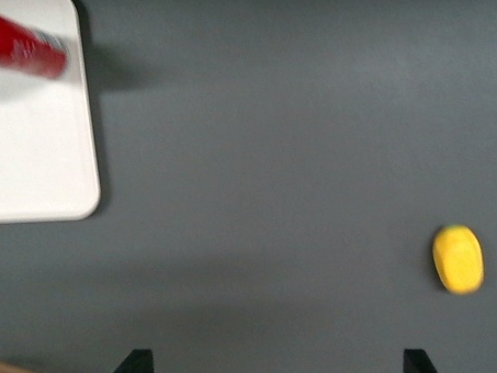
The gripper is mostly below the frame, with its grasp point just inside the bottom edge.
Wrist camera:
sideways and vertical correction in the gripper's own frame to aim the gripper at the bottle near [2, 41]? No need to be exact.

The gripper should go 26 centimeters left and 18 centimeters up.

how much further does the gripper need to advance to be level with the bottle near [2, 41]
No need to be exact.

I'd say 25 centimeters.

